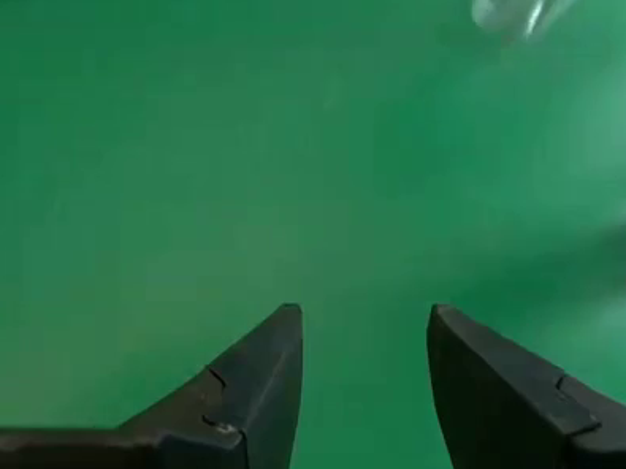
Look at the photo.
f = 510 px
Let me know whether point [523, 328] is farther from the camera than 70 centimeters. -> nope
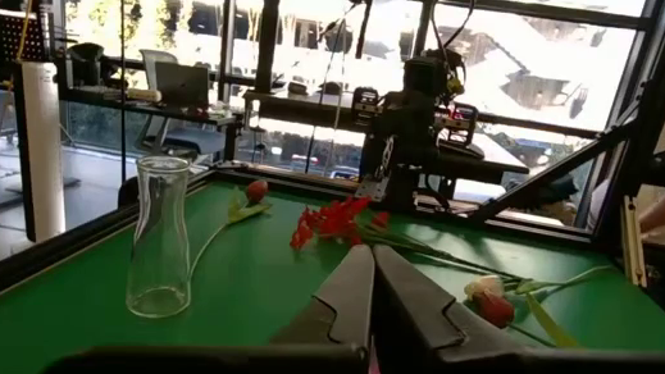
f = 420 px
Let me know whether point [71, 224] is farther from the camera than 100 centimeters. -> yep
